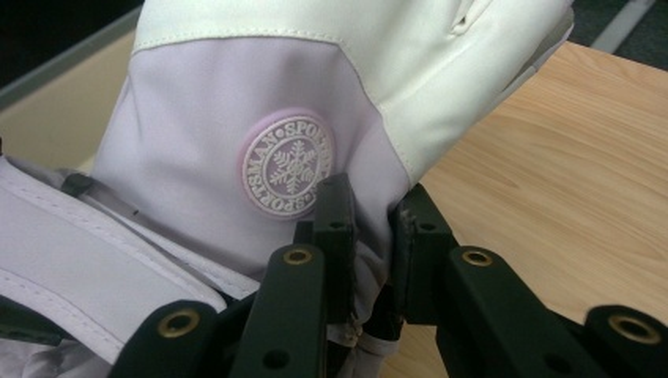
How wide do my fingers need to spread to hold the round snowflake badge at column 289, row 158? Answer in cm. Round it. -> ~2cm
